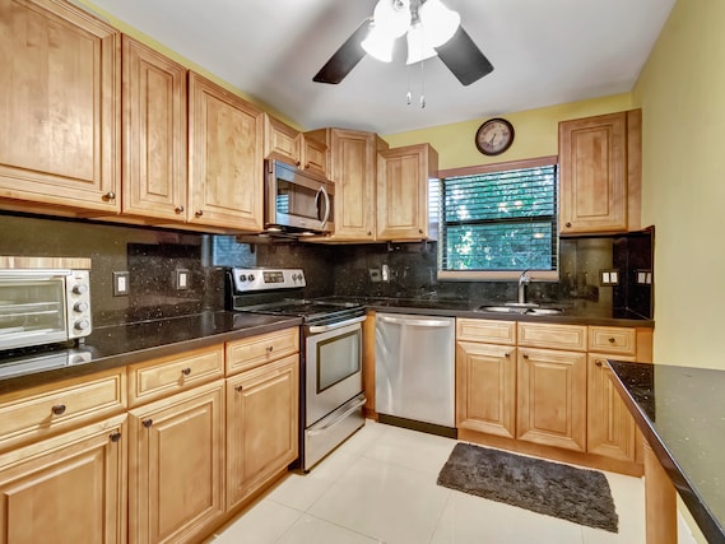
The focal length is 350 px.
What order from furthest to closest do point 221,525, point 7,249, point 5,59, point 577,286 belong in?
point 577,286 → point 221,525 → point 7,249 → point 5,59

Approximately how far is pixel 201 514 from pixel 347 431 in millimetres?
1107

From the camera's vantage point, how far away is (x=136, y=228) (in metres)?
1.84

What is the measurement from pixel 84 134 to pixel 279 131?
44.2 inches

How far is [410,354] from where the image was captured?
2536 mm

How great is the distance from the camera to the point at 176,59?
2.02m

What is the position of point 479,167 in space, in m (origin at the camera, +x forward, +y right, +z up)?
(2.89, 0.96, 0.86)

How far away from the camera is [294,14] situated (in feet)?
5.49

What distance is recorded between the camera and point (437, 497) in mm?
1854

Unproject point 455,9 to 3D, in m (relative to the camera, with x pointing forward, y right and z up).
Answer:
(1.64, 0.43, 1.23)

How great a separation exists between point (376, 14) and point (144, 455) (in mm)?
1923

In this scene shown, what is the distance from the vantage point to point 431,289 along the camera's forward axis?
9.97 ft

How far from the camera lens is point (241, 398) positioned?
5.53 feet

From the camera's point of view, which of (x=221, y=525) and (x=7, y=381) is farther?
(x=221, y=525)

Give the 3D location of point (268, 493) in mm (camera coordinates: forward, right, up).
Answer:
(1902, -507, -1192)

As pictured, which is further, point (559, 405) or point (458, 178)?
point (458, 178)

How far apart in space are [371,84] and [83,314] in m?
2.03

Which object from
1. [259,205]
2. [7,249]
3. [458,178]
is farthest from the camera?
[458,178]

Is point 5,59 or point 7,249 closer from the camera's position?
point 5,59

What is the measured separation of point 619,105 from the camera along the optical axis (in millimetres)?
2455

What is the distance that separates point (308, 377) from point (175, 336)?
2.76 ft

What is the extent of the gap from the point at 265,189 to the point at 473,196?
1.73m

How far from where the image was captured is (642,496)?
6.15ft
